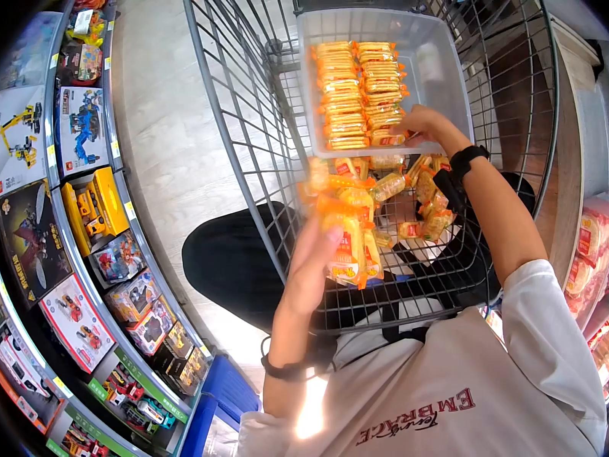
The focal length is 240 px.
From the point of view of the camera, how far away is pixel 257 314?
1.156 feet

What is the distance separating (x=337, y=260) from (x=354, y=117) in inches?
13.38

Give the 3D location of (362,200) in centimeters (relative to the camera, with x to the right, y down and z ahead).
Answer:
(6.1, -3.0, 24.4)

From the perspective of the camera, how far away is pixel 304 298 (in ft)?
0.719

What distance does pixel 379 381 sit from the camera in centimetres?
28.0

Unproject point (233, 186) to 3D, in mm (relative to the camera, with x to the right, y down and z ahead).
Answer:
(-321, -190, 1016)

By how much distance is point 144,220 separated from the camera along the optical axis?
3.542 ft

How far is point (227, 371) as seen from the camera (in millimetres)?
1277

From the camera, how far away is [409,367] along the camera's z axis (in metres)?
0.272

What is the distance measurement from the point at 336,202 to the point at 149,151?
1.155 m

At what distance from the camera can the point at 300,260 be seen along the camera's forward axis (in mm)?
232

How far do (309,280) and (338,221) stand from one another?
6.0 centimetres

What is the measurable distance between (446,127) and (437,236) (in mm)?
263

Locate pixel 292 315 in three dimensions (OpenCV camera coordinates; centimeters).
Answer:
(-1.4, 9.4, 24.1)

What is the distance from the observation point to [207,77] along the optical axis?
16.1 centimetres

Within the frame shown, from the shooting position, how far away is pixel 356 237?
0.217 meters
